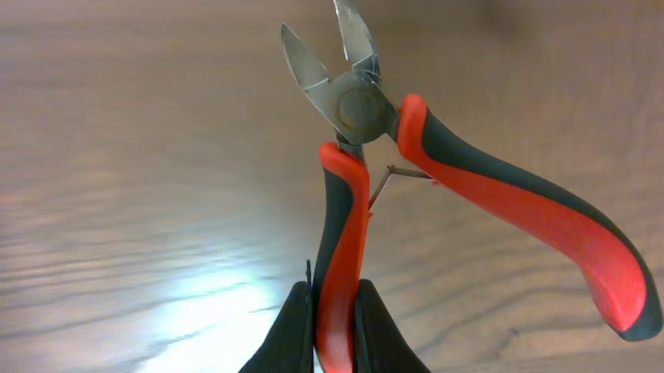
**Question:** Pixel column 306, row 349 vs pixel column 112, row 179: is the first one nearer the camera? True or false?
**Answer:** true

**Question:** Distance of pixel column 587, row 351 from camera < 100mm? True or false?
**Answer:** false

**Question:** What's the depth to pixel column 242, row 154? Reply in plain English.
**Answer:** That's 186mm.

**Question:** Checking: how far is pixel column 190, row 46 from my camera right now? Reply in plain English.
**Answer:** Estimated at 177mm.

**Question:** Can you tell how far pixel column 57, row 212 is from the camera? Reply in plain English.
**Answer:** 191mm, roughly.

